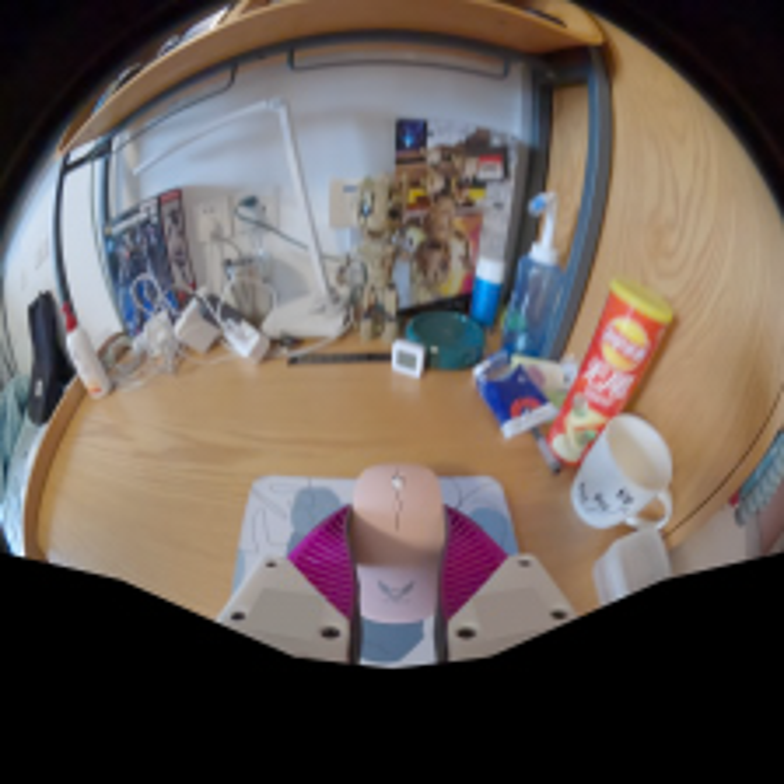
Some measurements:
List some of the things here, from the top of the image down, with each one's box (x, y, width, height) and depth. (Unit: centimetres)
1. white desk lamp: [133, 98, 213, 242], 52.1 cm
2. clear blue pump bottle: [504, 192, 60, 165], 37.5 cm
3. blue bottle: [469, 256, 35, 73], 45.7 cm
4. red chip canister: [546, 280, 126, 186], 20.1 cm
5. white power adapter: [175, 298, 45, 56], 43.0 cm
6. green round container: [406, 312, 80, 59], 45.9 cm
7. white power adapter: [144, 312, 34, 59], 44.1 cm
8. white power adapter: [224, 318, 46, 46], 42.5 cm
9. small white digital clock: [392, 340, 35, 38], 42.3 cm
10. blue tissue pack: [472, 350, 84, 88], 37.2 cm
11. white mug: [570, 413, 102, 115], 24.9 cm
12. mouse pad: [231, 476, 287, 192], 27.2 cm

